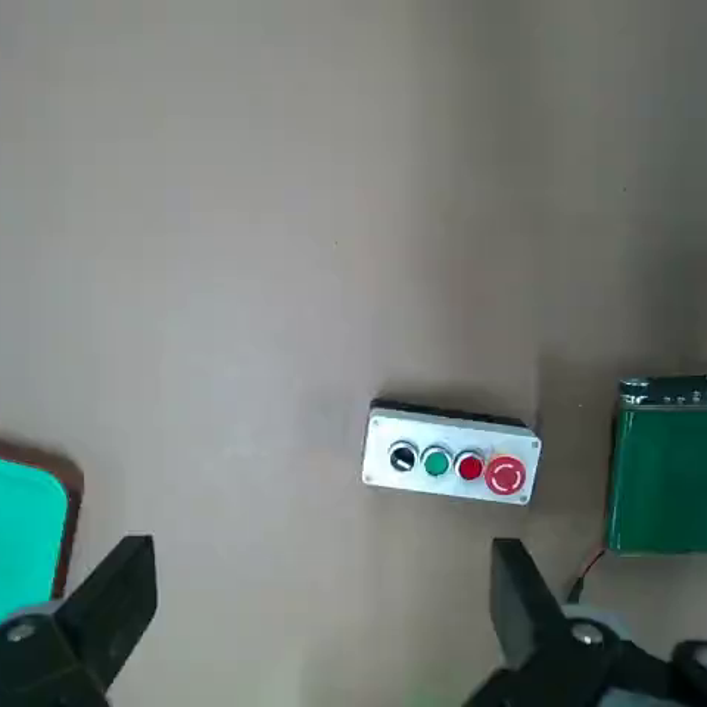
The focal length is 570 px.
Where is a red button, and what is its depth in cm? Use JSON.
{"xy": [504, 472], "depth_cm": 54.8}
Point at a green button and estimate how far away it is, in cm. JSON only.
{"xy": [435, 460], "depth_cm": 55.4}
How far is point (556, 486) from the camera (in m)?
0.639
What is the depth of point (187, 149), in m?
0.573
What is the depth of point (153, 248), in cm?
59.2
